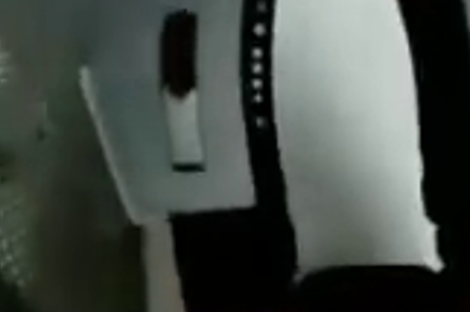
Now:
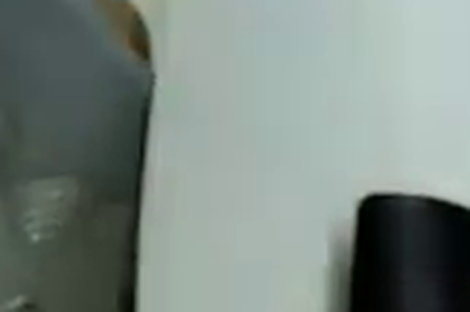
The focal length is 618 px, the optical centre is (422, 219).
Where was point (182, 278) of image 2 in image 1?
hidden
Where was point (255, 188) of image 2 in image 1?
hidden
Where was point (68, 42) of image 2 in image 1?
out of view
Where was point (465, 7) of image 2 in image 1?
out of view
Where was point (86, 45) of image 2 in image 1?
out of view
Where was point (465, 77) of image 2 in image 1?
out of view
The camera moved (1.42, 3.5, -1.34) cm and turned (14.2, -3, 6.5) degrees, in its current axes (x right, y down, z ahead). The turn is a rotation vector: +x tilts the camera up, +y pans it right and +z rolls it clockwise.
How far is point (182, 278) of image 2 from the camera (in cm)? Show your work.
Match in image 1: hidden, so can't triangulate
Depth by eye ≈ 16.7 cm
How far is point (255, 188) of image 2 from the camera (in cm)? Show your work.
Match in image 1: hidden, so can't triangulate
Depth by eye ≈ 19.3 cm
